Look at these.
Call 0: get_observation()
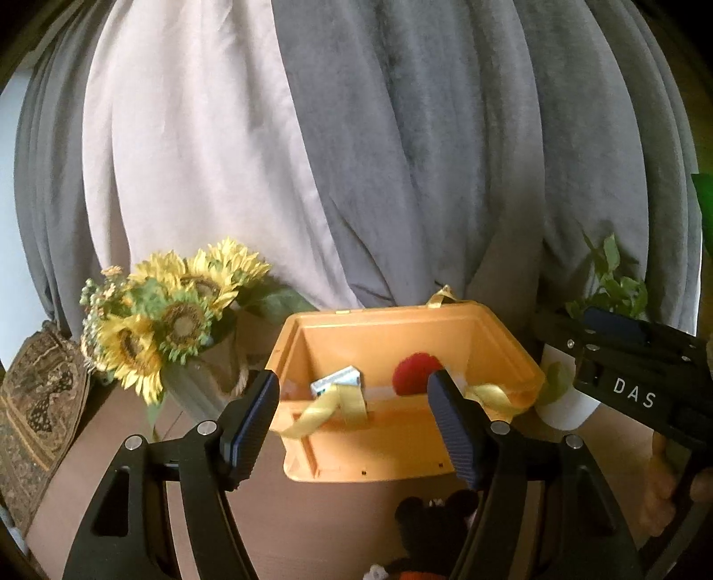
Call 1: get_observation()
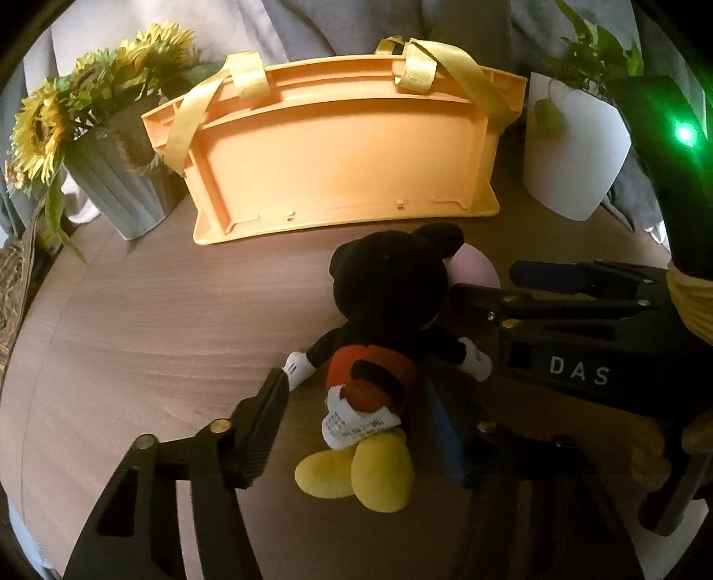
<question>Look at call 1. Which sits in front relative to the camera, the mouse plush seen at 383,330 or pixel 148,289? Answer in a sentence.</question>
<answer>The nearer to the camera, of the mouse plush seen at 383,330 and pixel 148,289, is the mouse plush seen at 383,330.</answer>
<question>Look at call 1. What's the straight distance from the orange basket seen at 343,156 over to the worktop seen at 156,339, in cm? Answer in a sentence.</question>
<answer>A string stretched from the orange basket seen at 343,156 to the worktop seen at 156,339 would measure 20.2 centimeters.</answer>
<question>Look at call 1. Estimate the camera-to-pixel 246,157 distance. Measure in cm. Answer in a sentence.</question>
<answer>Pixel 246,157 has a depth from the camera of 17.4 centimeters.</answer>
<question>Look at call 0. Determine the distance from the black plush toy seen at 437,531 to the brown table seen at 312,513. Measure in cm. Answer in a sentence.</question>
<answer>The 3D distance between the black plush toy seen at 437,531 and the brown table seen at 312,513 comes to 14.4 centimeters.</answer>
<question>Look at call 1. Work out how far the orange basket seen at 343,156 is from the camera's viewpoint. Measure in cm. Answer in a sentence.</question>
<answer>Along the camera's viewing axis, the orange basket seen at 343,156 is 18.4 centimeters out.</answer>
